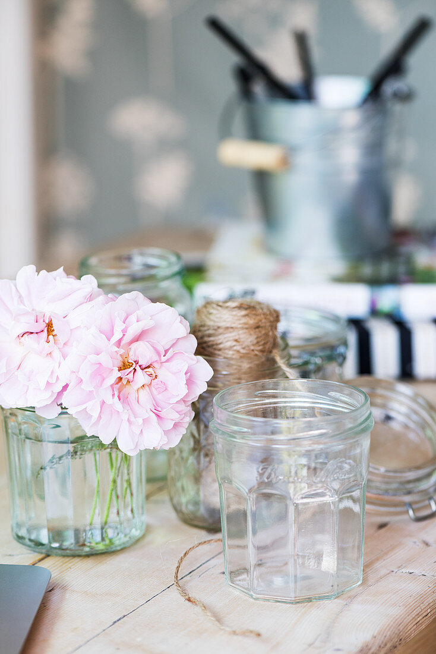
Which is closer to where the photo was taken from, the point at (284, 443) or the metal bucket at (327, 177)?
The point at (284, 443)
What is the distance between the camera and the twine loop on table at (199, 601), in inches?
About 22.9 inches
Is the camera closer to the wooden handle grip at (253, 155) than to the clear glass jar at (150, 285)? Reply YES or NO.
NO
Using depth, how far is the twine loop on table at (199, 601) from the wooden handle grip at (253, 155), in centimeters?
About 49.5 centimeters
